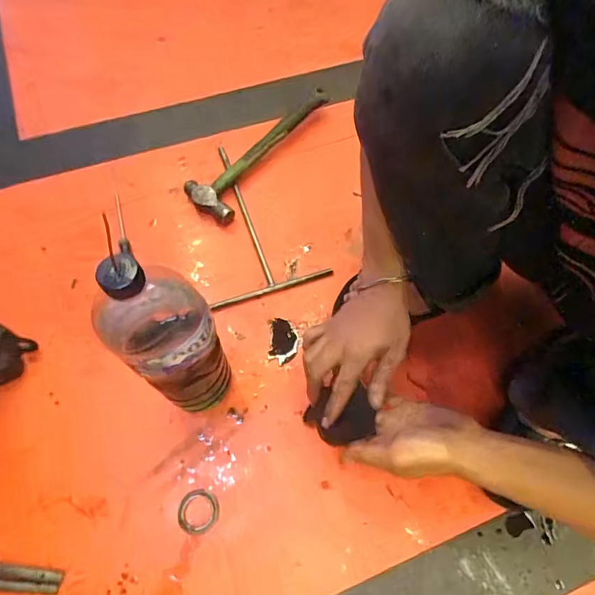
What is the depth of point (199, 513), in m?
0.523
